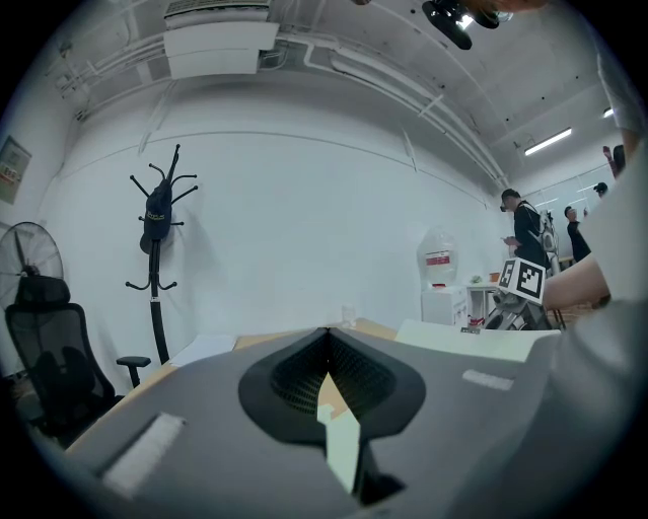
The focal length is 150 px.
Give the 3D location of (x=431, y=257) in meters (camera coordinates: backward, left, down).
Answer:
(-1.083, -0.866, -0.009)

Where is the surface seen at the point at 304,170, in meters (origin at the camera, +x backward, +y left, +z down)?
(-0.954, 0.133, -0.608)

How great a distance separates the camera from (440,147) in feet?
5.790

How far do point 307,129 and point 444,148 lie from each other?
247.9cm

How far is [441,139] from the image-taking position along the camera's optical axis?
184.6 cm

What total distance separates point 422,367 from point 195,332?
3.300ft

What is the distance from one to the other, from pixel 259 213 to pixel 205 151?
63.2cm

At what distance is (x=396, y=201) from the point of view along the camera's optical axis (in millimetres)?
1189

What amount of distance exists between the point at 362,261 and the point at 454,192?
77.61 inches

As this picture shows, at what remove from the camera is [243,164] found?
82.8cm

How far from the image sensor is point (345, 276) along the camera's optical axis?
3.113 feet

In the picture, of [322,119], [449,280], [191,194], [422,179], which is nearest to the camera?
[191,194]

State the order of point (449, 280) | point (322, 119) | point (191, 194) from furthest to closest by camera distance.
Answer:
1. point (322, 119)
2. point (449, 280)
3. point (191, 194)

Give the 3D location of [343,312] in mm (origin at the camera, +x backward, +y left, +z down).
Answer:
(-744, -96, 269)

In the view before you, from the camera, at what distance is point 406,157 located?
1.355 meters

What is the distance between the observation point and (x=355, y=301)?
94.9 cm

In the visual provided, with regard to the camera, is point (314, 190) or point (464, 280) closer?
point (314, 190)

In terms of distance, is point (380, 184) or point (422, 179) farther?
point (422, 179)

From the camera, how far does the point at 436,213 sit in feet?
4.557

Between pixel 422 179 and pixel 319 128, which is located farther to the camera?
pixel 422 179

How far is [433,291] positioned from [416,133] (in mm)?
2132

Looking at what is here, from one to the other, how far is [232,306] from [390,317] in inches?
40.40

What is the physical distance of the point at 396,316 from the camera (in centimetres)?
103.8
